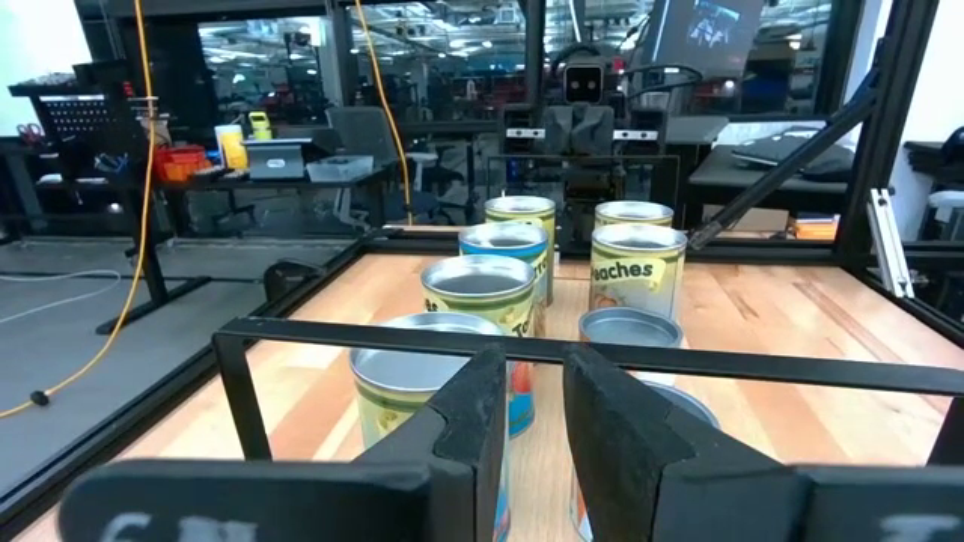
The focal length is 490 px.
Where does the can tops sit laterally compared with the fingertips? 13 mm to the left, more or less.
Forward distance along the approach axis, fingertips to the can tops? Approx. 146 mm.
